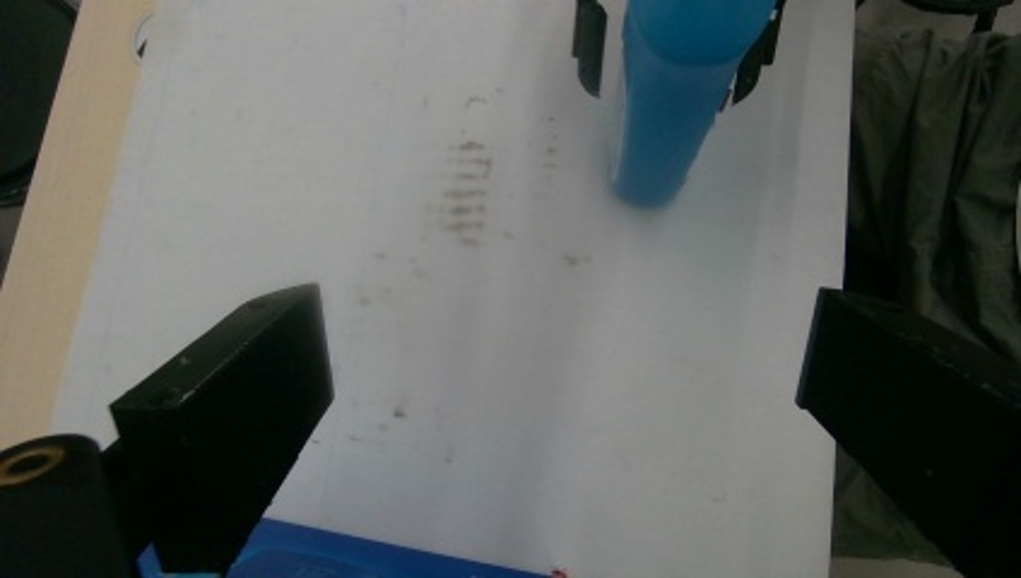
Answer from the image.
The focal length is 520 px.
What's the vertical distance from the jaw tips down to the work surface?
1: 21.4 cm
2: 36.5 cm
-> 1
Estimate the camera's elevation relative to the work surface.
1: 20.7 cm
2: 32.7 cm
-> 2
